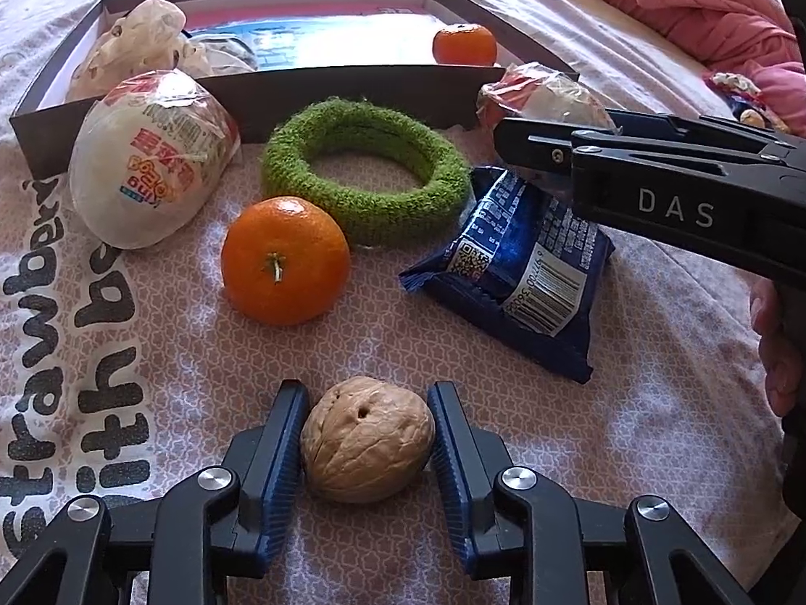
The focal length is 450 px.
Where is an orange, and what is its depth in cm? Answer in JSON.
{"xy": [284, 253], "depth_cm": 12.1}
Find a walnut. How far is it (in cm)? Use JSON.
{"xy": [369, 437], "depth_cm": 9.4}
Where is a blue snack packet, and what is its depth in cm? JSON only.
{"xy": [522, 269], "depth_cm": 13.4}
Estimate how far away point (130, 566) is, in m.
0.062
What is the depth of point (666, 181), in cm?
8.8
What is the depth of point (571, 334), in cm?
13.3
